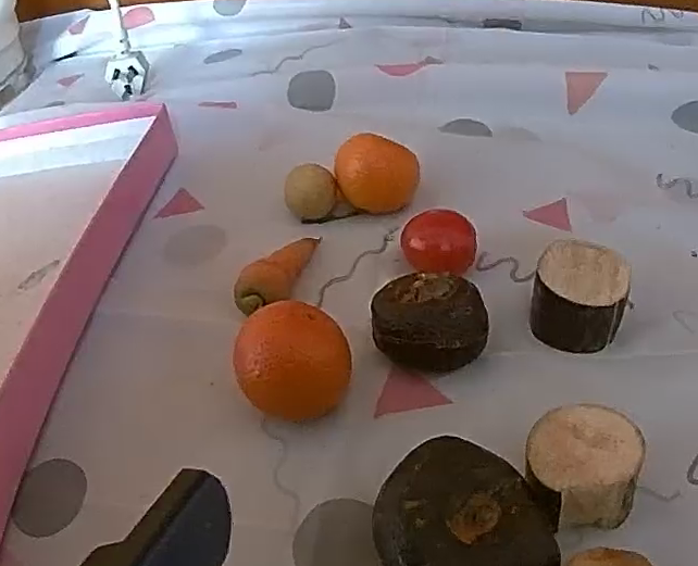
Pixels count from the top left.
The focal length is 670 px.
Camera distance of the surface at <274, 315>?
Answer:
Depth: 0.212 meters.
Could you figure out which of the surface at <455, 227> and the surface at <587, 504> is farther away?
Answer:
The more distant is the surface at <455, 227>.
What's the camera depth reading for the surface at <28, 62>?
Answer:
0.546 meters or so.
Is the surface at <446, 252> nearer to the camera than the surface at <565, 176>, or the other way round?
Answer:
The surface at <446, 252>, I think.
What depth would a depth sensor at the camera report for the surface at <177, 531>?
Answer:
Maybe 0.094 meters.
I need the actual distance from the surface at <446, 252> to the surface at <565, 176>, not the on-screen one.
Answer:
0.099 meters
